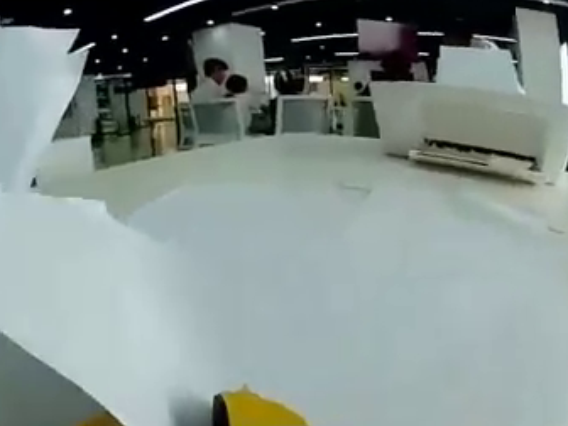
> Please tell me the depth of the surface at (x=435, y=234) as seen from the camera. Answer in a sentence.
Looking through the camera, the surface at (x=435, y=234) is about 292 mm away.
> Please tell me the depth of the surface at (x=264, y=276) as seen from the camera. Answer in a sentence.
Looking through the camera, the surface at (x=264, y=276) is about 216 mm away.
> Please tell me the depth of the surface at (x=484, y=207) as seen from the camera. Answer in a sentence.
Looking through the camera, the surface at (x=484, y=207) is about 378 mm away.
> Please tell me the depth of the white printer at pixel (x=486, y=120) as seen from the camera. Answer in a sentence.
Looking through the camera, the white printer at pixel (x=486, y=120) is about 585 mm away.
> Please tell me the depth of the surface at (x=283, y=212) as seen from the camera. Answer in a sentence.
Looking through the camera, the surface at (x=283, y=212) is about 343 mm away.
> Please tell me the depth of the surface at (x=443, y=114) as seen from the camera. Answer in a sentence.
Looking through the camera, the surface at (x=443, y=114) is about 621 mm away.
